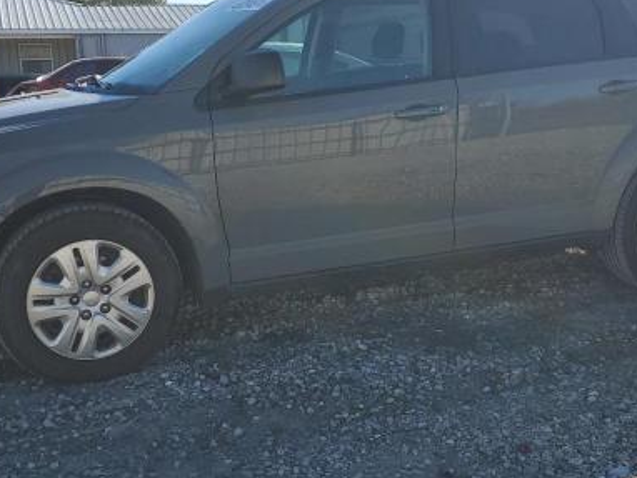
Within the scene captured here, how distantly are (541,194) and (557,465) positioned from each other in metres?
1.88

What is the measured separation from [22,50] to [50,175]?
30918 millimetres

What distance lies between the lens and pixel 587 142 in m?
4.65

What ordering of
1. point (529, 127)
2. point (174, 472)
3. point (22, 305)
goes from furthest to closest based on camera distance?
point (529, 127)
point (22, 305)
point (174, 472)

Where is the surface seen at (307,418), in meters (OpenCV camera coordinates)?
(-0.05, 0.76, 3.50)

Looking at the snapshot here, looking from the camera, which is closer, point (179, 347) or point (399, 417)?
point (399, 417)

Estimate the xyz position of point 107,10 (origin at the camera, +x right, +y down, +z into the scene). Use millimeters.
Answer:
(-8693, -9412, 34154)

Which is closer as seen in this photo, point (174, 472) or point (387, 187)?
point (174, 472)

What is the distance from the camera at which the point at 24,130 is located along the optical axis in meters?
3.72

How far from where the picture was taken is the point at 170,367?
158 inches

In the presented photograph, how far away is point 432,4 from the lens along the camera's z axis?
441cm

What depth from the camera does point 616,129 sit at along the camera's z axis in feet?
15.4

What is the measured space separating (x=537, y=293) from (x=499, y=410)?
5.21 ft

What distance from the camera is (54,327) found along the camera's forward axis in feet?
12.5

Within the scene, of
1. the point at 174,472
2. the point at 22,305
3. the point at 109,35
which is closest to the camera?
the point at 174,472

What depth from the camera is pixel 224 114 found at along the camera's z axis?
156 inches

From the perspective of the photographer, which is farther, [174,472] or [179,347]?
[179,347]

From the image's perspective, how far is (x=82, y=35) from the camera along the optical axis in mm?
31302

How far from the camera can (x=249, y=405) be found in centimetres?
362

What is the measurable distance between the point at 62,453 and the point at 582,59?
3395 mm

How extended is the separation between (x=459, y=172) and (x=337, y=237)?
74 centimetres

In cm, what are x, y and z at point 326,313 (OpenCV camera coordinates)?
(4, 42, 471)

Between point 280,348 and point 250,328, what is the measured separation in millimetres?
345
